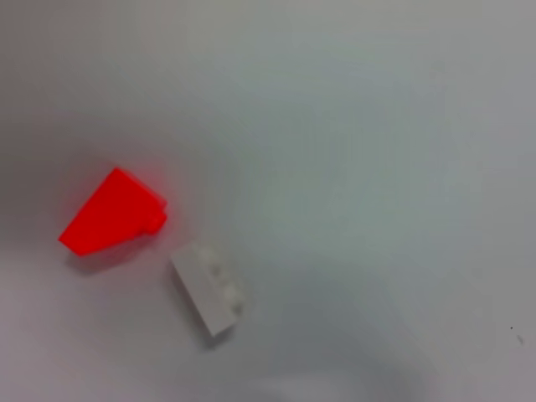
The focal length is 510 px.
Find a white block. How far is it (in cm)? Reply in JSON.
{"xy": [210, 289], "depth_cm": 17.3}
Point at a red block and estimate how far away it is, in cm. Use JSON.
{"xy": [113, 212], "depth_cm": 17.3}
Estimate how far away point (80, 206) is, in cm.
18.7
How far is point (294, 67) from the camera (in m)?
0.18
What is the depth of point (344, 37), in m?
0.18
